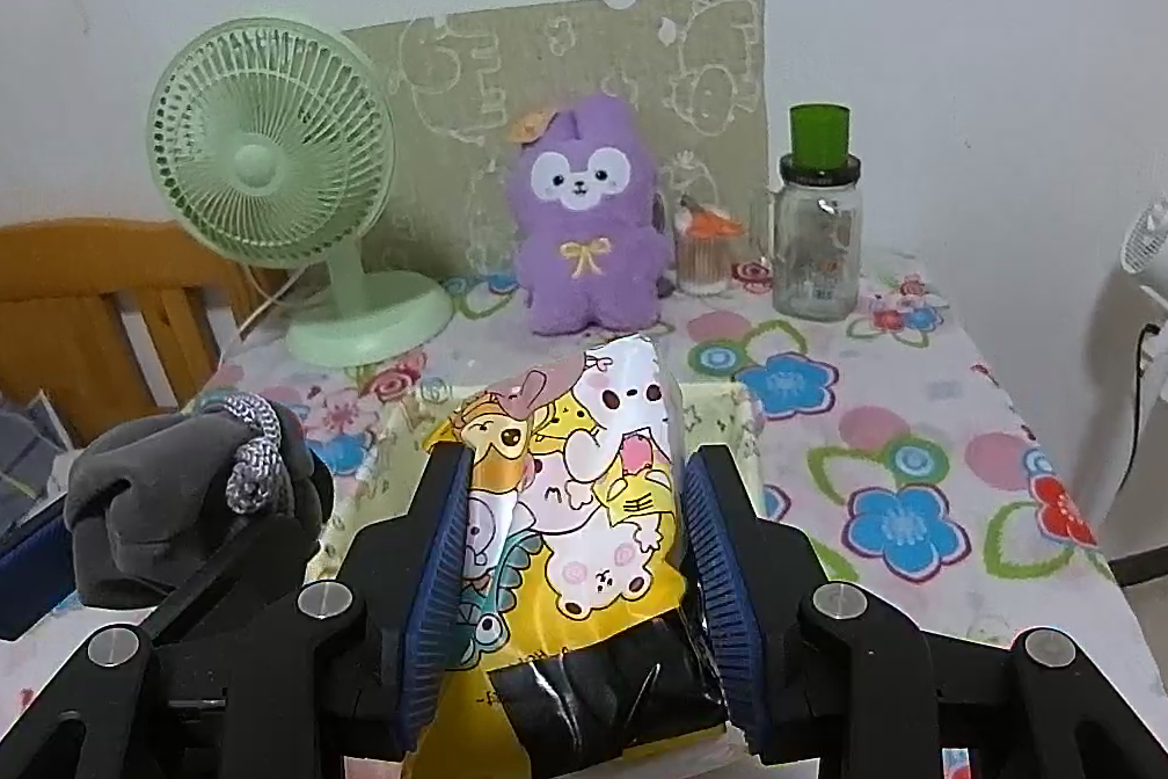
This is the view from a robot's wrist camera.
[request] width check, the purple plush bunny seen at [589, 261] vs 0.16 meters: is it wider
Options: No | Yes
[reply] No
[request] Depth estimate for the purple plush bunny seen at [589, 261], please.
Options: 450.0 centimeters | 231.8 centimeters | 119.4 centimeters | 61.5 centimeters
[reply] 61.5 centimeters
